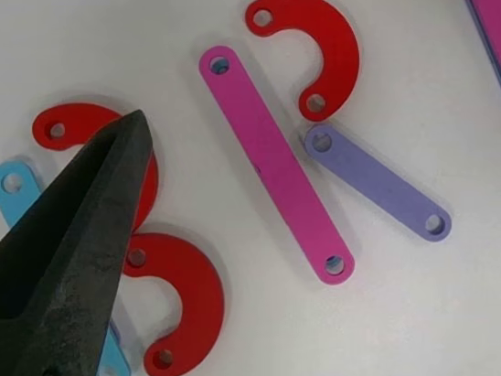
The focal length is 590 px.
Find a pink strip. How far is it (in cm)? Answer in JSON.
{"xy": [223, 73], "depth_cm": 29.3}
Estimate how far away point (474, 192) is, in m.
0.308
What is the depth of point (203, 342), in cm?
28.6
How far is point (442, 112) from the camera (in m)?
0.308
